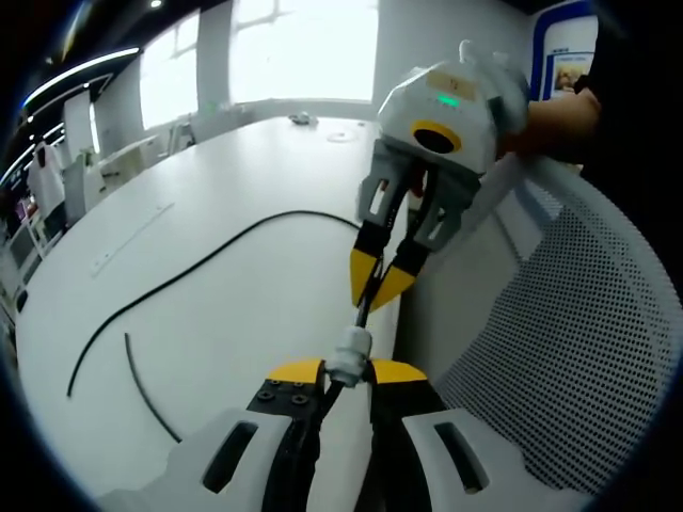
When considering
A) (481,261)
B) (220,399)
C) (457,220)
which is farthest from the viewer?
(481,261)

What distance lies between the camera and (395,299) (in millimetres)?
282

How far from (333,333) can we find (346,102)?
7.394 ft

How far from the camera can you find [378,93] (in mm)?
1708

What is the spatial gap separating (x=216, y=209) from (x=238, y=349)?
1.128 ft

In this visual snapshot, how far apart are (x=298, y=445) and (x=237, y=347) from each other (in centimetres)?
20.4

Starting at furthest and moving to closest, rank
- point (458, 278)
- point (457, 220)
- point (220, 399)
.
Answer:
1. point (458, 278)
2. point (220, 399)
3. point (457, 220)

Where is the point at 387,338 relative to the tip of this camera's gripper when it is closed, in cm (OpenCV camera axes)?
(4.5, 3.3, 12.3)

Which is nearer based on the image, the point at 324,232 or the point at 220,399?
the point at 220,399

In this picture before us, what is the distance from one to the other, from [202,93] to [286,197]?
2842mm

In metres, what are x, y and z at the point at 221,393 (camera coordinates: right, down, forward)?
(-0.125, 0.137, 0.172)

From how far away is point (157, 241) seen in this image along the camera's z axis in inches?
13.31

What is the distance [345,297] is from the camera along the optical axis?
283mm

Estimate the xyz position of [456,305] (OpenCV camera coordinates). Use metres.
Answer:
(0.129, 0.056, 0.234)

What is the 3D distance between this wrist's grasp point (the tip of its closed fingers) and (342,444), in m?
0.114

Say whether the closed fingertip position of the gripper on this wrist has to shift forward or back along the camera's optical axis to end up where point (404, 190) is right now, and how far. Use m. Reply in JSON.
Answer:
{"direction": "forward", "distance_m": 0.045}

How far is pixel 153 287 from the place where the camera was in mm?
257

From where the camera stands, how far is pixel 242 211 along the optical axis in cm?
42.6

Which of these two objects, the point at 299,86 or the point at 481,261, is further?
the point at 299,86

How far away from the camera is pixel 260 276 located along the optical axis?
29.8 cm

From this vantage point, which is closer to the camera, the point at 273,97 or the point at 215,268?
the point at 215,268

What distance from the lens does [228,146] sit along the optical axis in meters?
0.884

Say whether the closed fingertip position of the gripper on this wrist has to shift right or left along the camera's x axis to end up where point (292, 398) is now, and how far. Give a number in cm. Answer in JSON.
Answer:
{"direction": "left", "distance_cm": 2.2}

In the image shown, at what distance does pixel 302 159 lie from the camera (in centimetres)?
70.0

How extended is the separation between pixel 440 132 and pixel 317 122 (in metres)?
1.542

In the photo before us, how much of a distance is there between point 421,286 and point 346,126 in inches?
51.77

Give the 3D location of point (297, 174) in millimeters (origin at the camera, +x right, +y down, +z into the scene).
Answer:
(-131, -229, 586)
